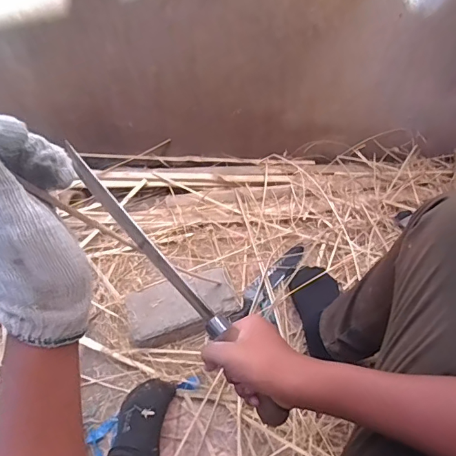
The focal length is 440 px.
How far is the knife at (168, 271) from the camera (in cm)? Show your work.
Opposite edges: (69, 142), (281, 424)
Actual span parallel to the image plane ≈ 39.3 cm
Span in the image = √((281 - 69)² + (424 - 142)²) = 353 px
Distance = focal length · actual span / span in the image = 440 · 39.3 / 353 = 49.0 cm
